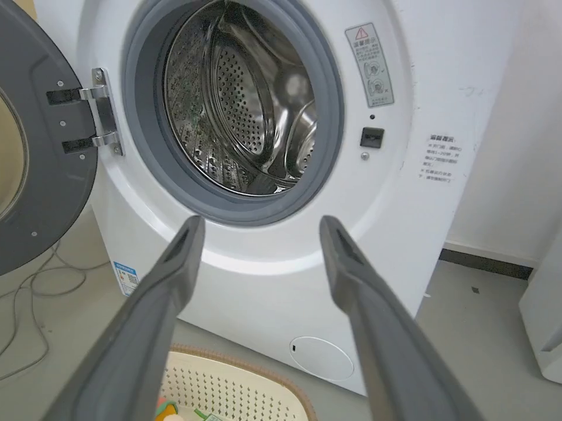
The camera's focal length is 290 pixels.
how much farther the surface at (105, 265) is than the surface at (41, 224): 39.5 cm.
the surface at (148, 76)/the surface at (164, 264) farther from lens: The surface at (148, 76).
distance from camera to the surface at (232, 334): 58.2 cm.
viewer distance to the surface at (28, 202): 40.4 cm.
the surface at (411, 189) depth from viewpoint: 31.8 cm.
